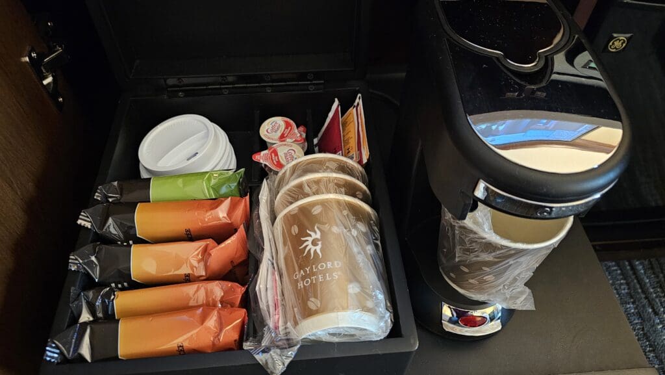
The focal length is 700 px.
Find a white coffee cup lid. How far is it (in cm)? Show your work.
Pixel: (185, 147)
Edges: (138, 152), (229, 143)
Span in pixels = sqrt((229 - 138)^2 + (152 - 143)^2) = 91 px
Real span: about 7.9 cm
Depth = focal length * real span / span in pixels = 700 * 7.9 / 91 = 60.8 cm
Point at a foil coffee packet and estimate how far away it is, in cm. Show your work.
Pixel: (151, 335)
Edges: (46, 347), (245, 323)
Span in pixels = sqrt((245 - 46)^2 + (347 - 323)^2) = 200 px
Real span: about 14.0 cm
Depth = focal length * real span / span in pixels = 700 * 14.0 / 200 = 49.0 cm
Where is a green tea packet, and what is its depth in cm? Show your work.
Pixel: (175, 188)
Edges: (94, 194), (246, 182)
Span in pixels = sqrt((246 - 94)^2 + (194 - 182)^2) = 152 px
Real span: about 12.2 cm
Depth = focal length * real span / span in pixels = 700 * 12.2 / 152 = 56.2 cm
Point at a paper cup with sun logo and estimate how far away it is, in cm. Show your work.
Pixel: (332, 270)
Edges: (315, 195), (350, 340)
Span in pixels = sqrt((350 - 315)^2 + (340 - 195)^2) = 149 px
Real span: about 10.3 cm
Depth = focal length * real span / span in pixels = 700 * 10.3 / 149 = 48.4 cm
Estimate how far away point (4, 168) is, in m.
0.494
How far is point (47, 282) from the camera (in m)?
0.544
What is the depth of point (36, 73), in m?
0.526
